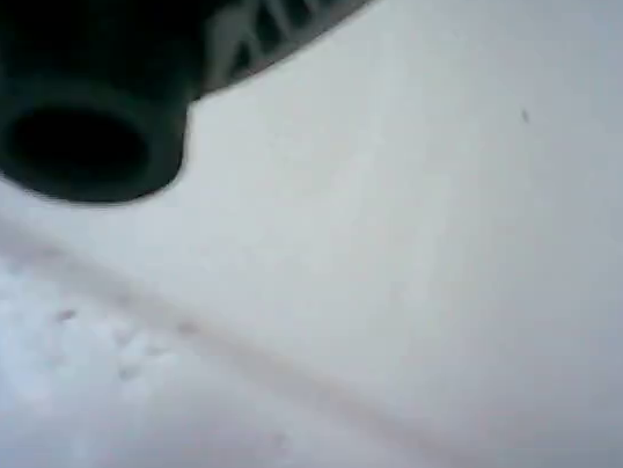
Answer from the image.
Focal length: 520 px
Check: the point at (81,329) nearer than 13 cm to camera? no
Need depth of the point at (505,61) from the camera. 17.7 cm
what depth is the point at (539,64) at 17.7 cm
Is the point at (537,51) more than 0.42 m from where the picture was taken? no
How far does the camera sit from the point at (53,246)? 21.1 cm
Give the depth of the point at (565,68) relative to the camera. 17.6 cm
